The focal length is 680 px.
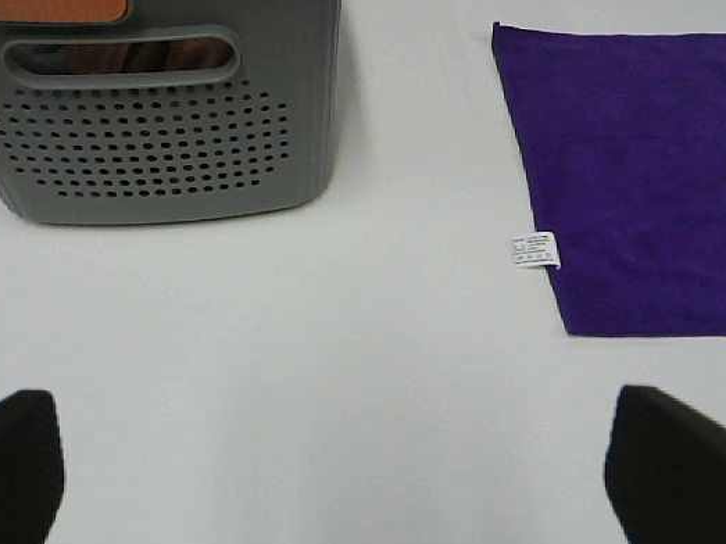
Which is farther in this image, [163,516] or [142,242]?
[142,242]

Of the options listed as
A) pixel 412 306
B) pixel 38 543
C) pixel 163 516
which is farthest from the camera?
pixel 412 306

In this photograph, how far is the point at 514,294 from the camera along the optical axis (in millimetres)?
447

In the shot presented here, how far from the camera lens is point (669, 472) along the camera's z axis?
106 millimetres

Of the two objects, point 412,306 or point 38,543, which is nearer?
point 38,543

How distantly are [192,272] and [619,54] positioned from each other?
425 millimetres

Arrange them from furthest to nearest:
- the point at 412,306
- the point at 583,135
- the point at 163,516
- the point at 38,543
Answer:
1. the point at 583,135
2. the point at 412,306
3. the point at 163,516
4. the point at 38,543

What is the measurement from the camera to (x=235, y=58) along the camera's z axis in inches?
14.15

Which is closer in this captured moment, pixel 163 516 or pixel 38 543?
pixel 38 543

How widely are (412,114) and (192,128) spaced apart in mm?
217

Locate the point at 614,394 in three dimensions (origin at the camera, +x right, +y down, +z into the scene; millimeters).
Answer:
(145, 71, 407)

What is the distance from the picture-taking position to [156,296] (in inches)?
16.92

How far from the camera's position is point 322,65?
15.20 inches

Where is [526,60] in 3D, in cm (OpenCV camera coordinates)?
(14.3, -18.5, 60.4)

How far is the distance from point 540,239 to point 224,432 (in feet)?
0.811

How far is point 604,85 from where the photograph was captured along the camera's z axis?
1.928ft

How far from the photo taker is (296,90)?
38.9cm

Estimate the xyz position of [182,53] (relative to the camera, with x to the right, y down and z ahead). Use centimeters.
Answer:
(-9.7, -11.8, 36.5)

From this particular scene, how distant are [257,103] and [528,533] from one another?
0.271 meters

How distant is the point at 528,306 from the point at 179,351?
219mm

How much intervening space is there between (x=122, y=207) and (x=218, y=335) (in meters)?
0.108

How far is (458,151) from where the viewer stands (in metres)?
0.529

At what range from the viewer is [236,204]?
45.4cm
